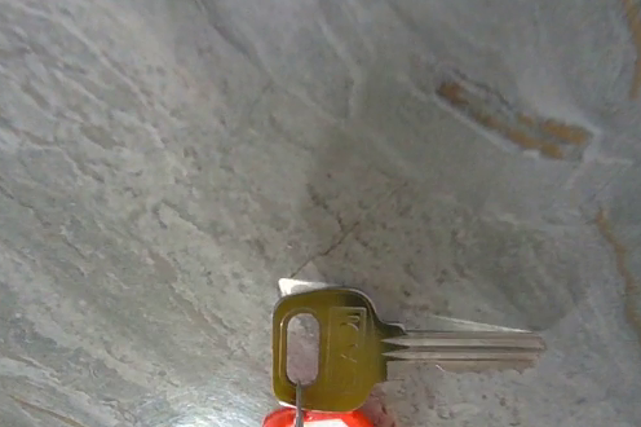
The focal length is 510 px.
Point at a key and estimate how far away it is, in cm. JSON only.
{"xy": [358, 343], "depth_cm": 9.9}
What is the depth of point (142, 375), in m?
0.120
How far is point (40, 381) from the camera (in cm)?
12.6
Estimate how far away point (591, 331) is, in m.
0.096
